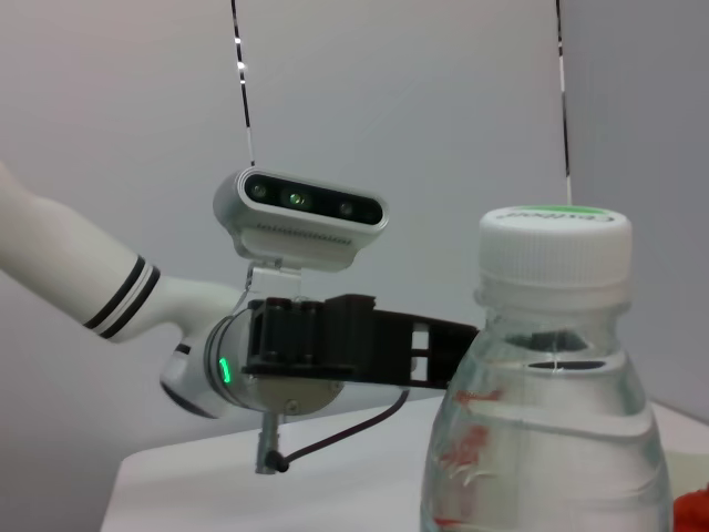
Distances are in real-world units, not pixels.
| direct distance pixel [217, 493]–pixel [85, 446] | 21.8 centimetres |
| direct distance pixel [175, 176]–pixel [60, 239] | 41.2 centimetres |
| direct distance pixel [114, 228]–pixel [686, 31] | 63.3 centimetres |
